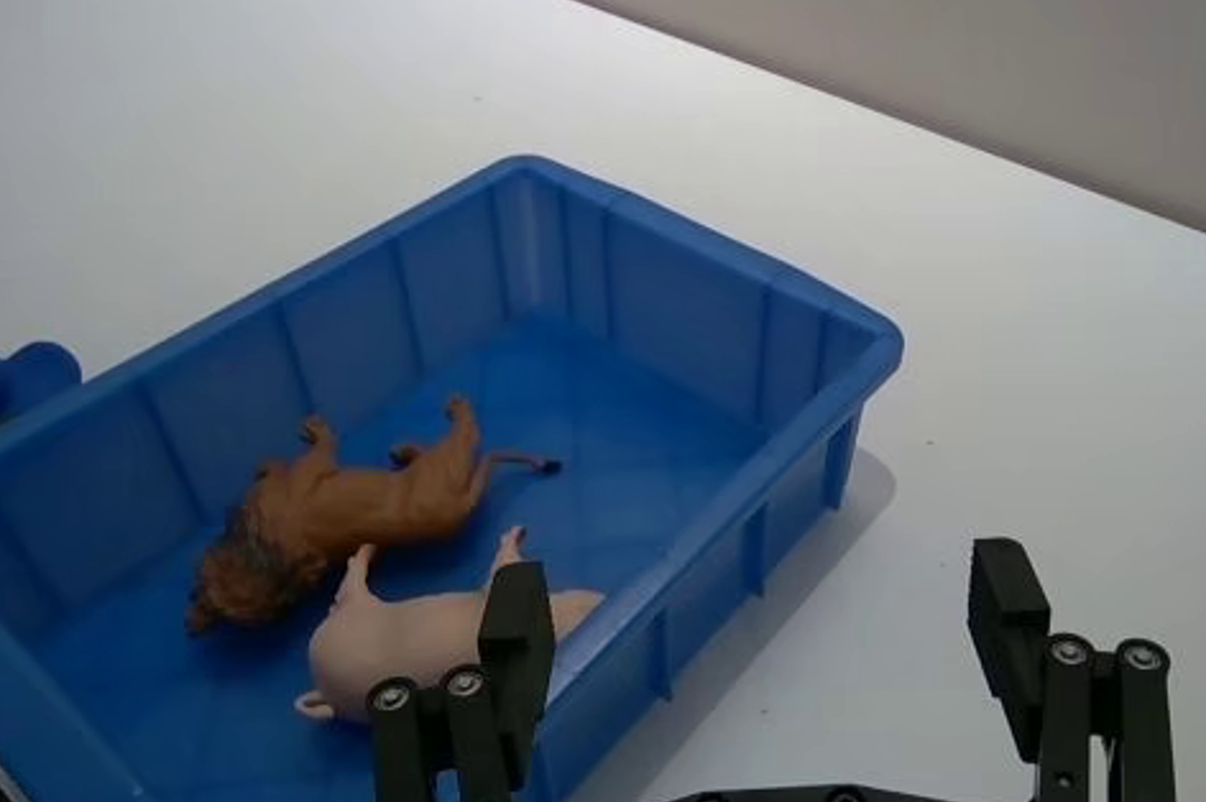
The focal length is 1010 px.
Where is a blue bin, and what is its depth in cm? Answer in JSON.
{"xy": [619, 340], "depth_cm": 41.0}
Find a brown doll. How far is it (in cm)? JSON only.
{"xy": [307, 512], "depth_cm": 30.5}
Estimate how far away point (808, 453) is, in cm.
29.2
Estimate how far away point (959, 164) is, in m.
0.55
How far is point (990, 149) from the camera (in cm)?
56.5
